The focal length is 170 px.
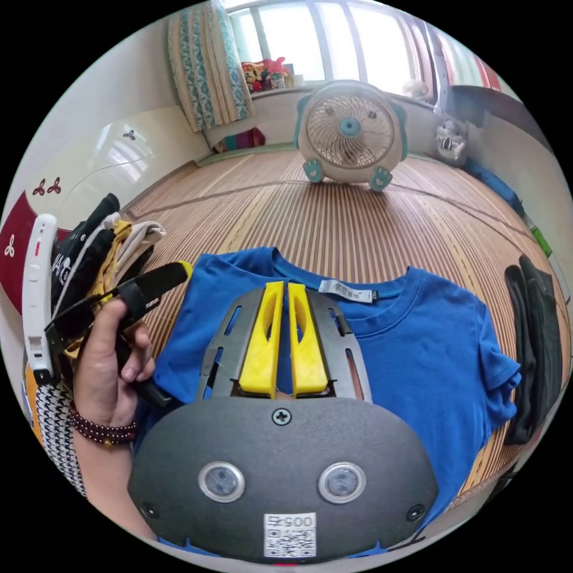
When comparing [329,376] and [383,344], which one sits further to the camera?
[383,344]

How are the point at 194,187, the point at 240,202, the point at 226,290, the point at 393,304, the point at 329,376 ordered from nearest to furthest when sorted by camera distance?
the point at 329,376 < the point at 393,304 < the point at 226,290 < the point at 240,202 < the point at 194,187

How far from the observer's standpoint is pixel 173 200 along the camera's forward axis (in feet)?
1.853

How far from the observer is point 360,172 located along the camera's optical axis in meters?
0.328

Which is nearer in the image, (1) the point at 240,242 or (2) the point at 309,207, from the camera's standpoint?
(1) the point at 240,242

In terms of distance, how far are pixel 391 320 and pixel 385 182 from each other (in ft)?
1.142

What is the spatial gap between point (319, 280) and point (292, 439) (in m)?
0.185

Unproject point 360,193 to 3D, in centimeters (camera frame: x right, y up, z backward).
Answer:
(17.7, 23.8, -35.2)

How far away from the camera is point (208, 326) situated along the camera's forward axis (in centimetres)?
18.5

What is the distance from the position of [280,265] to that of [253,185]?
378 mm

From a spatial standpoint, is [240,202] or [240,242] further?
[240,202]

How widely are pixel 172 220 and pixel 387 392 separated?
2.093 feet

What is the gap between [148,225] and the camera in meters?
0.271

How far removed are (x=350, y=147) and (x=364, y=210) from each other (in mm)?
181

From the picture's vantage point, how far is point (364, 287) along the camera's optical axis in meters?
0.198

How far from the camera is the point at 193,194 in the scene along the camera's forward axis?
0.541m

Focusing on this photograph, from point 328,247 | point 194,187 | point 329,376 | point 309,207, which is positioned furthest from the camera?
point 194,187

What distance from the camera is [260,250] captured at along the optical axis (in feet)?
0.744

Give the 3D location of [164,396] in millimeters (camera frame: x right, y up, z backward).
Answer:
(-137, -118, -131)

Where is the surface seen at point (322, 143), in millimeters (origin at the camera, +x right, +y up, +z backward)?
(84, 358, -314)

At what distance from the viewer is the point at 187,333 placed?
179mm

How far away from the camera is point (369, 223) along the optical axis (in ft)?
0.896

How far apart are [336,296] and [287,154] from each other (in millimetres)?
874
